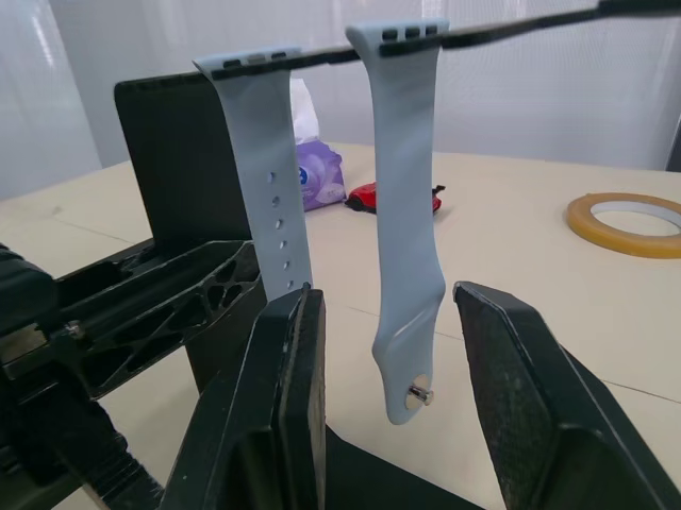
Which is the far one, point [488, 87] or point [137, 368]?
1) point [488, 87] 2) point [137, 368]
1)
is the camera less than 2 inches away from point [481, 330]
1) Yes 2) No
2)
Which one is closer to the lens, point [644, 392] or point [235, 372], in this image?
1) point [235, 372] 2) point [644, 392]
1)
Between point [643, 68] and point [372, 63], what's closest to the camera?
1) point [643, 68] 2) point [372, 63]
2)
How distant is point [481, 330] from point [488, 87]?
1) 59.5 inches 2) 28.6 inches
2)
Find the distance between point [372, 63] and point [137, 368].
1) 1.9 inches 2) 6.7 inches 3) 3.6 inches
3)
